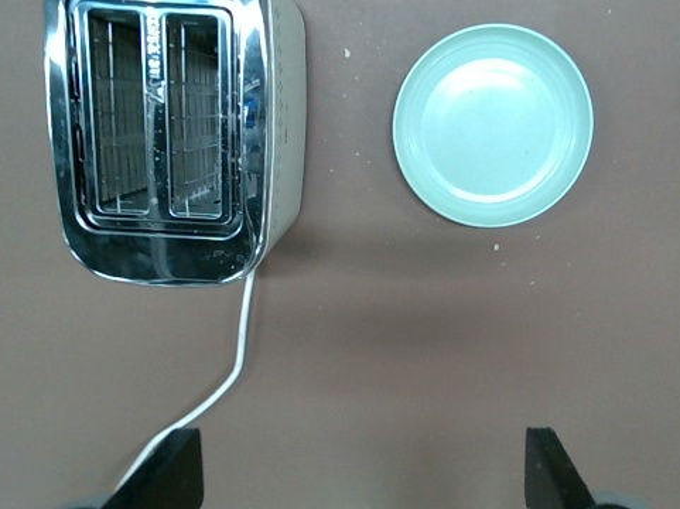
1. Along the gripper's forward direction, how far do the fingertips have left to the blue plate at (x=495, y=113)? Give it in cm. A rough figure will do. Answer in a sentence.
Along the gripper's pointing direction, the blue plate at (x=495, y=113) lies ahead of the fingertips by 40 cm.
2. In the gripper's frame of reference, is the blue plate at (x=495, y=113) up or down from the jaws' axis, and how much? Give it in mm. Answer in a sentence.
The up/down move of the end effector in its own frame that lines it up with the blue plate at (x=495, y=113) is 147 mm up.
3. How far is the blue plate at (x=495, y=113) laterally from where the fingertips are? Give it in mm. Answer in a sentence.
Seen from the wrist camera, the blue plate at (x=495, y=113) is offset from the fingertips by 106 mm to the right.
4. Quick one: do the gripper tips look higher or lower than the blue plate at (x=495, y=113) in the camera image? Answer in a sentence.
In the camera image, the gripper tips appear lower than the blue plate at (x=495, y=113).
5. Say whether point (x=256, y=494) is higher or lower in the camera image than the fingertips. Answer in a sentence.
Point (x=256, y=494) is lower in the camera image.
